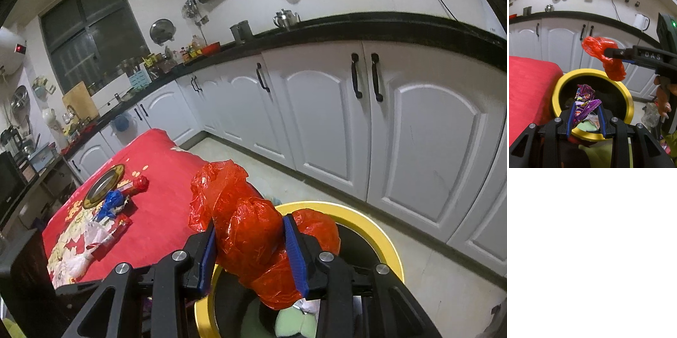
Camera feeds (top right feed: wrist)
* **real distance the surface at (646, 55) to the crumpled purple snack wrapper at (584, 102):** 10.5 centimetres.
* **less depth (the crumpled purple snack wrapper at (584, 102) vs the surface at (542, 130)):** The surface at (542, 130).
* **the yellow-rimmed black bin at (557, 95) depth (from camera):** 23.0 centimetres.
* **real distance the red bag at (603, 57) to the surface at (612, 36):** 49.7 centimetres.
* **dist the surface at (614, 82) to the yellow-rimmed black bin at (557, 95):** 22.7 centimetres.
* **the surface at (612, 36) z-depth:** 53.6 centimetres.
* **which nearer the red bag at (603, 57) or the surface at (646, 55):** The surface at (646, 55).
